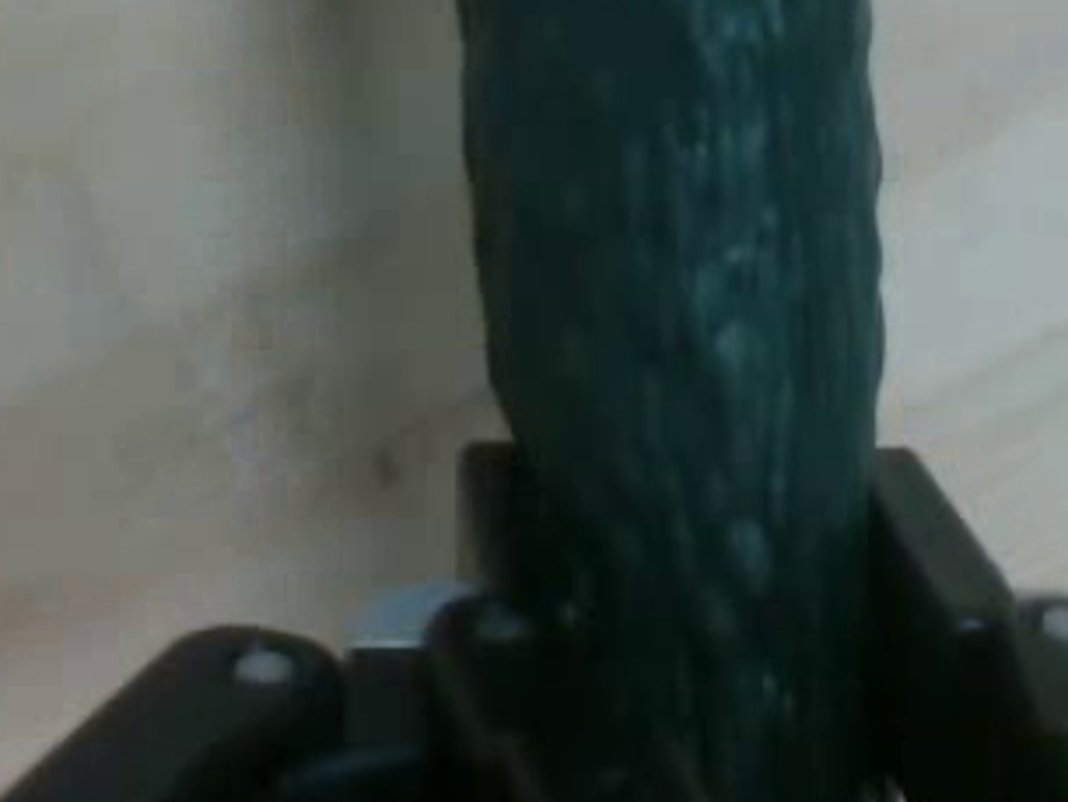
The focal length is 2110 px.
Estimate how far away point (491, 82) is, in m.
0.16
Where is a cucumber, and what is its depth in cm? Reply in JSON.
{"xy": [656, 43], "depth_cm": 15.4}
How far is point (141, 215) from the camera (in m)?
0.25
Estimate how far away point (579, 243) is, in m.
0.16
